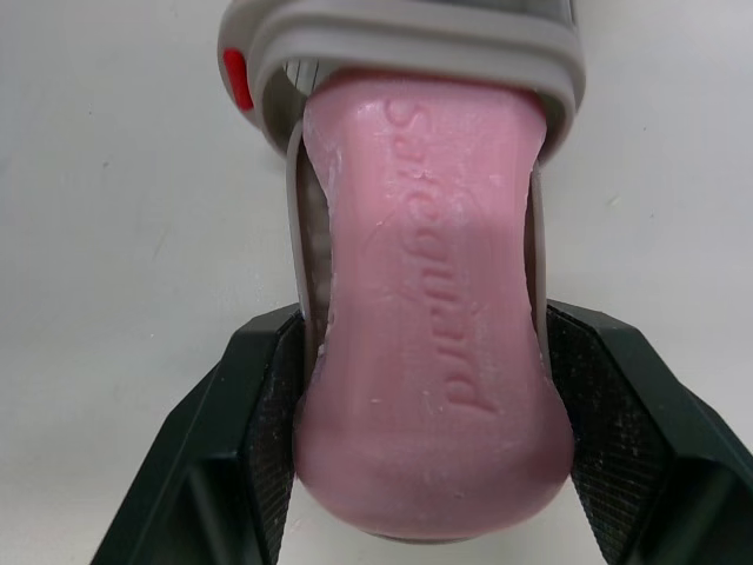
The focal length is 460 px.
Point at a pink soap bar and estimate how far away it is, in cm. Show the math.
Pixel: (435, 436)
Edges: (431, 540), (443, 81)
Size in the image = sqrt((443 - 431)^2 + (540 - 81)^2) = 459 px
Physical size: about 7.2 cm
Distance = focal length * physical size / size in the image = 460 * 7.2 / 459 = 7.2 cm
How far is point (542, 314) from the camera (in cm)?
8.9
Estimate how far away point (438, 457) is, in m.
0.068
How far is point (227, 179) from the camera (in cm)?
11.3
